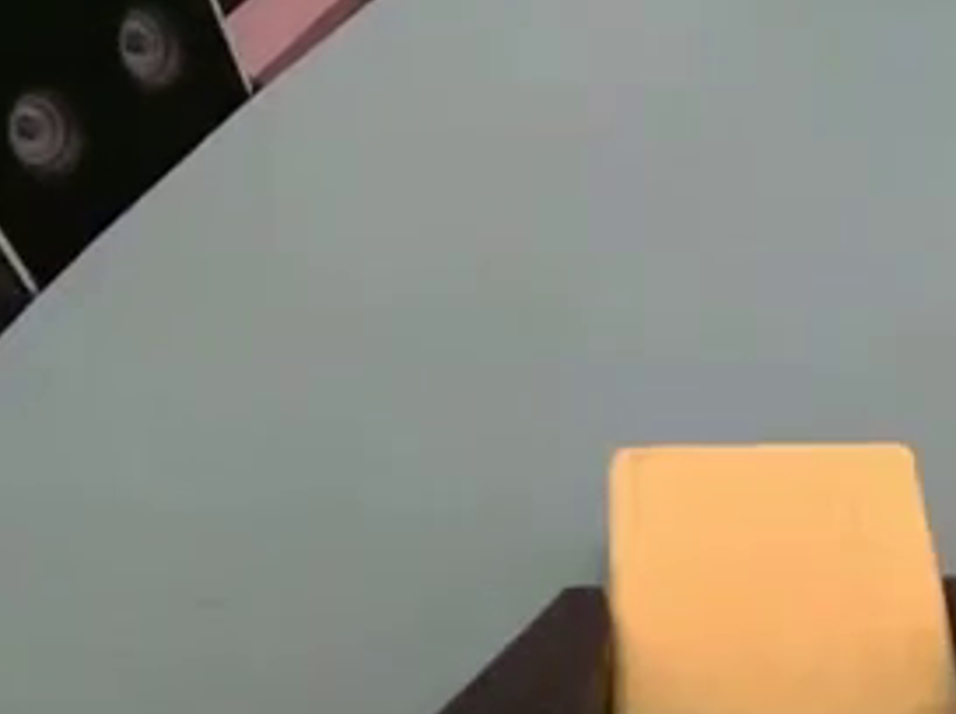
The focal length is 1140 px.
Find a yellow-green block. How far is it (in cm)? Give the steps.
Position in the image: (789, 694)
Edges: (618, 626), (947, 626)
Apparent size = 947 − 618 = 329 px
Real size ≈ 2.8 cm
Distance from the camera = focal length × real size / apparent size = 1140 × 2.8 / 329 = 9.7 cm
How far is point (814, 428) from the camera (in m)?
0.13
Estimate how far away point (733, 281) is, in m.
0.15
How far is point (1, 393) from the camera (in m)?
0.13
